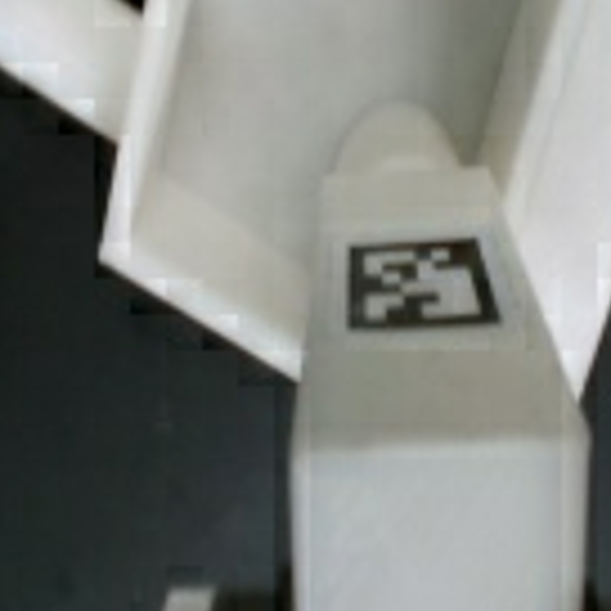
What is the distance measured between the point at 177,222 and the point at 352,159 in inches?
1.40

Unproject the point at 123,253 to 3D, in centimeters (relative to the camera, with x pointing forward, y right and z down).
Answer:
(13.1, -3.2, -0.5)

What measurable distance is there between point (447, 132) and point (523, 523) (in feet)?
0.29

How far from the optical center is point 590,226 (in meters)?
0.12

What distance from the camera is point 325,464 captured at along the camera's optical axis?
6.7 cm

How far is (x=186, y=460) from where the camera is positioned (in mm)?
174

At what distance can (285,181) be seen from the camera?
154 mm

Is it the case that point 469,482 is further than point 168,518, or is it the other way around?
point 168,518

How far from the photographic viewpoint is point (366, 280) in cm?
8.8

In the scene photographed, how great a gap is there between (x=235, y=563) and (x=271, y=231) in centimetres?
5.2

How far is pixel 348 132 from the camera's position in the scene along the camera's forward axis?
150 mm

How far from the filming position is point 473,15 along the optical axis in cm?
14.4

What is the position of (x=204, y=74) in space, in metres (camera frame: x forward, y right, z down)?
(0.149, -0.021, -0.027)

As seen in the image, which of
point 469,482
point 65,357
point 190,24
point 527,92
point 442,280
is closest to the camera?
point 469,482

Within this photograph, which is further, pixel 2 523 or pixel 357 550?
pixel 2 523

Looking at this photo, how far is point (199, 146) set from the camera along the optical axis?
0.500ft

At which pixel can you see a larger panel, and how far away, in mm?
[285, 92], 149 mm
